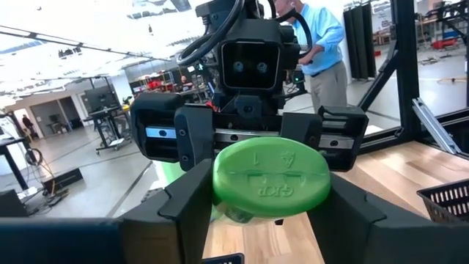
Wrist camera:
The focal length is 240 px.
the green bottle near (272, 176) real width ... 1 inch
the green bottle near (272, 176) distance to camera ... 3 inches
